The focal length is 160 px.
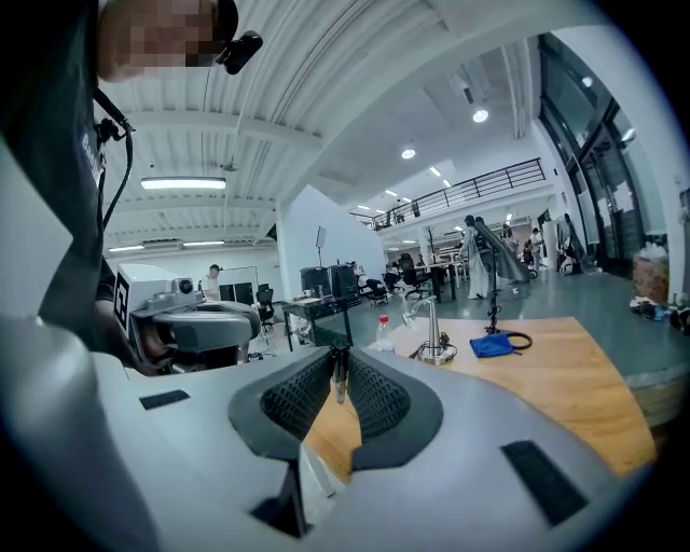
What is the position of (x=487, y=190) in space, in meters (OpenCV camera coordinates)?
(4.168, -2.407, 3.506)

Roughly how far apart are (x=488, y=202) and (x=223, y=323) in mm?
6005

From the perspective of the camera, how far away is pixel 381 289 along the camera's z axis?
3698 mm

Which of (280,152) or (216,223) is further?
(216,223)

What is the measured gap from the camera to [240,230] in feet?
13.28

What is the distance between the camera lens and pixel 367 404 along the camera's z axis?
0.254 feet

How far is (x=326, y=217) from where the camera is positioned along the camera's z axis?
393.9cm

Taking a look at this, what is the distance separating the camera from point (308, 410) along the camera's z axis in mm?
77

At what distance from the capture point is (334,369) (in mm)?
99

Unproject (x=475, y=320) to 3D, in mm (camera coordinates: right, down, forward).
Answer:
(760, 276, 770)

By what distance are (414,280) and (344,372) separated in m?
3.95

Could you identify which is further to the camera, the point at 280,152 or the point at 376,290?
the point at 376,290

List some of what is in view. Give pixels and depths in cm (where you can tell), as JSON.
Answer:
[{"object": "blue cloth", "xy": [494, 345]}, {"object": "wooden table", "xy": [571, 377]}, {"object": "thin dark marker", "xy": [340, 380], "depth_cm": 9.9}, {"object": "chrome stand", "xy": [431, 336], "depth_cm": 57.9}, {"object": "red-capped bottle", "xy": [385, 334], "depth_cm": 51.8}]

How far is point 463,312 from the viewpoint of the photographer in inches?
85.17

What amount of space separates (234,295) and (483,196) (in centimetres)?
695.2

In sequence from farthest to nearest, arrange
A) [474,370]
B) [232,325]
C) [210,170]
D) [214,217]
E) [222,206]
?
[214,217]
[222,206]
[210,170]
[474,370]
[232,325]

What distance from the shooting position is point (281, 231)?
10.088 feet

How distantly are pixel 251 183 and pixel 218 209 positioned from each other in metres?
1.34
